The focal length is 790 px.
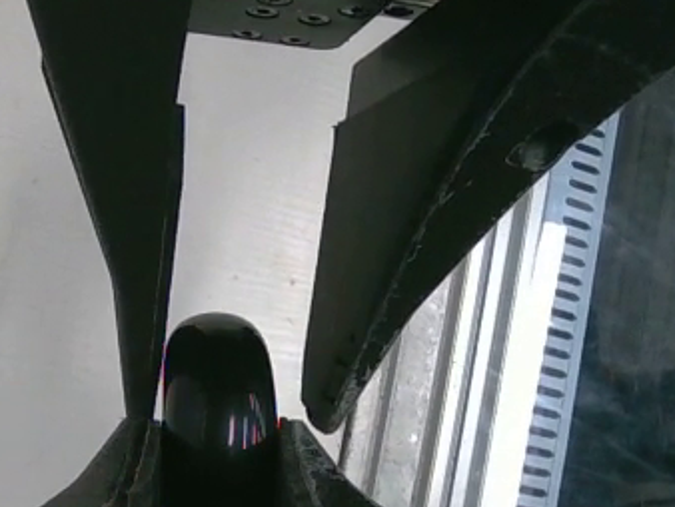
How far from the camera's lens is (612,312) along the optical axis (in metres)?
0.467

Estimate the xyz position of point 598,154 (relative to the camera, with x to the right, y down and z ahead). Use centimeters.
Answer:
(14.6, -5.5, 48.0)

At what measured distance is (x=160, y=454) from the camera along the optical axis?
126mm

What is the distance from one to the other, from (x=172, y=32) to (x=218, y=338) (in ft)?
0.211

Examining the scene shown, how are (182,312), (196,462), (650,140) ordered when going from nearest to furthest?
(196,462) < (182,312) < (650,140)

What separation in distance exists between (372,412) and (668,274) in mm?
204

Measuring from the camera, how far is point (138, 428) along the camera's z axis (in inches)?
5.19

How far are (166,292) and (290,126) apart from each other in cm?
28.5

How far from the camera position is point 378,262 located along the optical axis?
0.133 meters

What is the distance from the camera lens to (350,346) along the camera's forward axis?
144 millimetres

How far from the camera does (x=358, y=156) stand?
0.150 metres

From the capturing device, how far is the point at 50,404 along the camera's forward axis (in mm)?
338

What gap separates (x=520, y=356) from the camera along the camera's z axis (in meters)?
0.440

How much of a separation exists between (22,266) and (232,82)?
13.8cm

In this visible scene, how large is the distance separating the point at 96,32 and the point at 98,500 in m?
0.057

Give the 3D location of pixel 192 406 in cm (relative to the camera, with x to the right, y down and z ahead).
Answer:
(-2.5, 2.6, 13.1)

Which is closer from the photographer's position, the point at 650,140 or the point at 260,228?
the point at 260,228

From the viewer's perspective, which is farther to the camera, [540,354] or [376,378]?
[540,354]

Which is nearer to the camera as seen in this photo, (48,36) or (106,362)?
(48,36)

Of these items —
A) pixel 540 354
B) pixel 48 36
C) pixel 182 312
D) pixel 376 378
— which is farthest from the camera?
pixel 540 354

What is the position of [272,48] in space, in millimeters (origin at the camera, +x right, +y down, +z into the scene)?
(-34, -103, 408)

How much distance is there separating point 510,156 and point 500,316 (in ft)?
1.080

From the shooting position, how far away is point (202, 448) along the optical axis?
127mm
